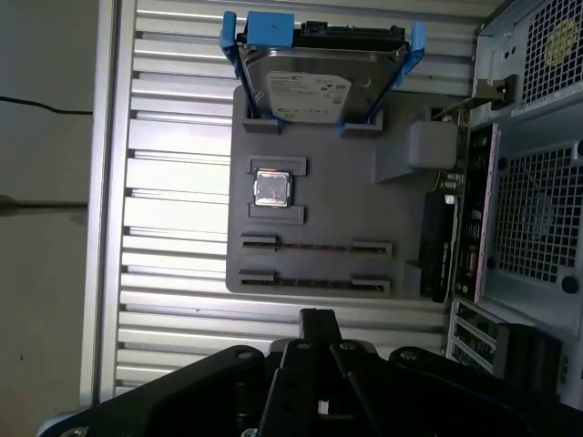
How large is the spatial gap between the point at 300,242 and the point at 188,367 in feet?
0.851

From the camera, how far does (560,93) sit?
0.762 ft

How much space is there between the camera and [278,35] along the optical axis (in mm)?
202

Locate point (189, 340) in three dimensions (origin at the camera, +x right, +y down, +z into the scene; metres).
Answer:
(-0.107, 0.121, 0.371)

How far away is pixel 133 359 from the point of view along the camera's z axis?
1.218 feet

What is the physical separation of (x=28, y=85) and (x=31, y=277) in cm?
62.6

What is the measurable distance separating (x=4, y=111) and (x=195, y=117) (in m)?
1.175

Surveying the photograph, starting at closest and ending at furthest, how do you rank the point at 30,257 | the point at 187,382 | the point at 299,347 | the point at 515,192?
the point at 187,382, the point at 299,347, the point at 515,192, the point at 30,257

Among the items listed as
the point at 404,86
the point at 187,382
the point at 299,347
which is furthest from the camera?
the point at 404,86

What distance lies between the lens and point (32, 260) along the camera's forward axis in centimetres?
117.6

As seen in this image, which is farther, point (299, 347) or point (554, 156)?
point (554, 156)

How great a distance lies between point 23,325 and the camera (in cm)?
119.0

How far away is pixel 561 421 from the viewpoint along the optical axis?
76 millimetres

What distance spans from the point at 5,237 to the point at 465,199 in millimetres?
1379

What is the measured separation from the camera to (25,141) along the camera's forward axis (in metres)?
1.155

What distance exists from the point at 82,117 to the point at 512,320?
1293mm

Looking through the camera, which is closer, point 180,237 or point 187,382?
point 187,382

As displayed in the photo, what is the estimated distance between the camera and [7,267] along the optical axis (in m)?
1.174

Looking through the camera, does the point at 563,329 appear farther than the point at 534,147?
No

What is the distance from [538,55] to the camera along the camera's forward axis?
283 millimetres

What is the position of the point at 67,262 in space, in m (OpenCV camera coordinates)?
(-0.741, 0.132, 1.177)

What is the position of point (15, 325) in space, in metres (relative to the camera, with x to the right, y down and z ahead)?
(-0.923, 0.343, 1.189)

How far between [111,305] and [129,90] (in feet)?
0.721
